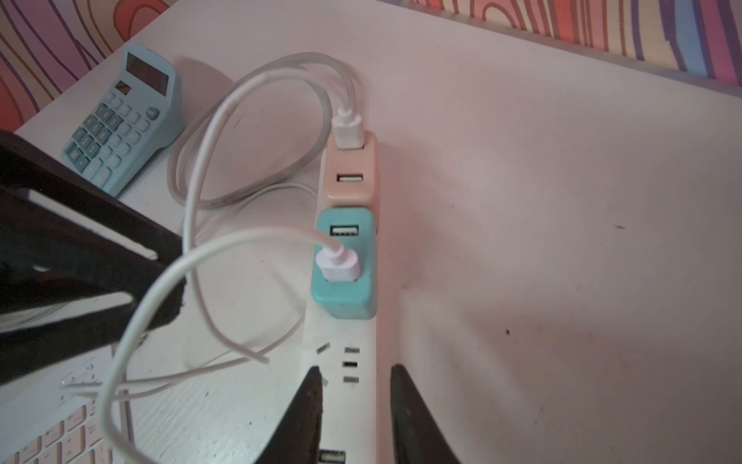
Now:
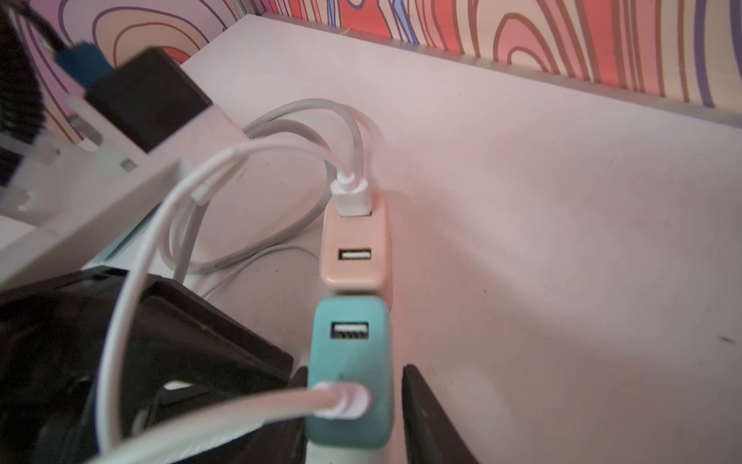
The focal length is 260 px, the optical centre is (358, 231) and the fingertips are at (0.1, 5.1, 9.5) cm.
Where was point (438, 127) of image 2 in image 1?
[420, 78]
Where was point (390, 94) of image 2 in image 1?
[377, 48]
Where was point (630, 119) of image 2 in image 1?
[582, 72]
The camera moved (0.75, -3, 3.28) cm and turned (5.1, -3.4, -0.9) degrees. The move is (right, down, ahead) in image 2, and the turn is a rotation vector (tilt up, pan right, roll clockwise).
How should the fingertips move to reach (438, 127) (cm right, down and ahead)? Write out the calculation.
Match in image 1: (420, 78)
Lens distortion: small, but non-square pixels can throw off triangulation
Estimated depth ≈ 21.8 cm
Right of the camera ≈ 6.7 cm
Down from the camera ≈ -8.2 cm
Offset = (right, down, depth) − fingertips = (6.7, -8.2, 21.8) − (0.1, 5.1, 9.5) = (6.6, -13.3, 12.3) cm
Between the fingers? no
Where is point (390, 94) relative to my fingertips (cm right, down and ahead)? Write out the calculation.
Match in image 1: (377, 48)
Lens distortion: small, but non-square pixels can throw off triangulation
Estimated depth ≈ 25.4 cm
Right of the camera ≈ 3.1 cm
Down from the camera ≈ -12.5 cm
Offset = (right, down, depth) − fingertips = (3.1, -12.5, 25.4) − (0.1, 5.1, 9.5) = (3.0, -17.6, 15.9) cm
Between the fingers? no
